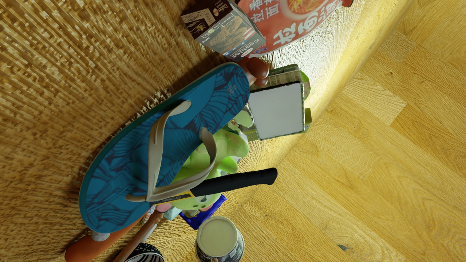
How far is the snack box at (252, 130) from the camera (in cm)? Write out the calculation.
Edge pixels: (243, 133), (311, 114)
Actual size ≈ 18.4 cm
Apparent size = √((311 − 243)² + (133 − 114)²) = 71 px
Focal length ≈ 330 px
Distance = focal length × actual size ÷ apparent size = 330 × 18.4 ÷ 71 = 85.5 cm
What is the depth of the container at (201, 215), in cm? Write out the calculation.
Edge pixels: (190, 226), (223, 194)
Actual size ≈ 12.6 cm
Apparent size = √((223 − 190)² + (226 − 194)²) = 46 px
Distance = focal length × actual size ÷ apparent size = 330 × 12.6 ÷ 46 = 90.4 cm
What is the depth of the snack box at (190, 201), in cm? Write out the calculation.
Edge pixels: (164, 216), (220, 170)
Actual size ≈ 16.1 cm
Apparent size = √((220 − 164)² + (216 − 170)²) = 72 px
Distance = focal length × actual size ÷ apparent size = 330 × 16.1 ÷ 72 = 73.8 cm
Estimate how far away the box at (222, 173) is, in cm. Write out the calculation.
Edge pixels: (240, 157), (189, 217)
Actual size ≈ 19.8 cm
Apparent size = √((240 − 189)² + (217 − 157)²) = 79 px
Distance = focal length × actual size ÷ apparent size = 330 × 19.8 ÷ 79 = 82.7 cm
